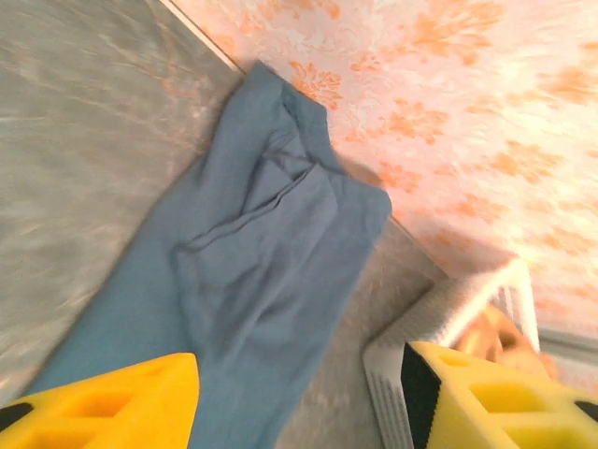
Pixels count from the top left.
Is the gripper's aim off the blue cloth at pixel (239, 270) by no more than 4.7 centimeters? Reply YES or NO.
NO.
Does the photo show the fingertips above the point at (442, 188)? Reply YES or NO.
NO.
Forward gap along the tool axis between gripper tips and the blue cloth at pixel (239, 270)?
That'd be 19.5 centimeters.
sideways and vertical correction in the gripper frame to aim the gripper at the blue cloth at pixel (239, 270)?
The gripper should go 5.1 centimeters to the left and 9.9 centimeters down.
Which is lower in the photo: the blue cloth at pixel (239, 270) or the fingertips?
In the photo, the fingertips appear lower than the blue cloth at pixel (239, 270).
